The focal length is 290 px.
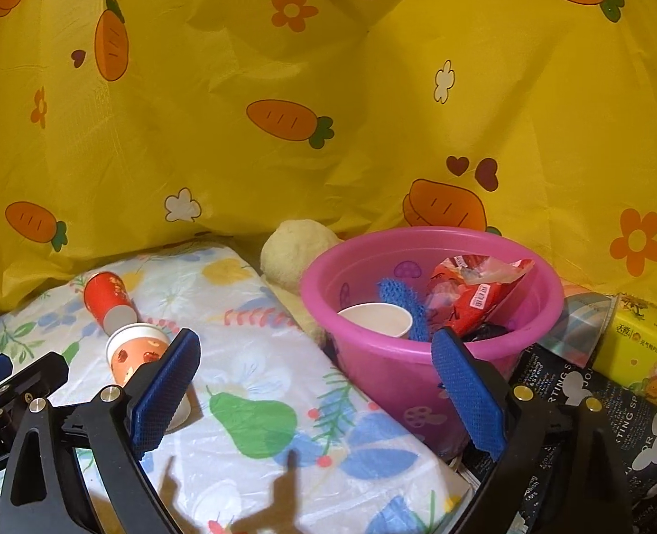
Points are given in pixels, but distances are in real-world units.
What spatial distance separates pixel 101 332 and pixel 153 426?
367mm

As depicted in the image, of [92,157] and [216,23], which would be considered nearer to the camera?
[92,157]

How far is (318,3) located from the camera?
1.194ft

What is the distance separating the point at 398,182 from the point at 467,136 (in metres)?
0.186

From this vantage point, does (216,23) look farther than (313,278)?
Yes

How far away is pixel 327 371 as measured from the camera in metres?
0.255

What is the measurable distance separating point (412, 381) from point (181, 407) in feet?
0.595

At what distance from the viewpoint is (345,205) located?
62.2 cm

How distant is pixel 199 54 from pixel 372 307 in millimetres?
523

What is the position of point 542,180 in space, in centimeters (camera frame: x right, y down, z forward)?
(29.3, -11.2, 30.7)

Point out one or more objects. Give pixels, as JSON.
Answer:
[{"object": "pink bucket", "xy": [416, 370]}]

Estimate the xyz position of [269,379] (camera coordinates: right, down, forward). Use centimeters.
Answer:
(-5.3, 10.4, 25.3)

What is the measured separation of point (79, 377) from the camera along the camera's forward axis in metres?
0.235

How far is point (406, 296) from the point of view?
33.2 centimetres

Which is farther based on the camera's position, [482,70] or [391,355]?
[482,70]

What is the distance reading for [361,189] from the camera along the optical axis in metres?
0.595

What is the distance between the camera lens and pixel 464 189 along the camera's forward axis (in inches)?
16.63

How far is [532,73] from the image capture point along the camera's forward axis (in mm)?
242
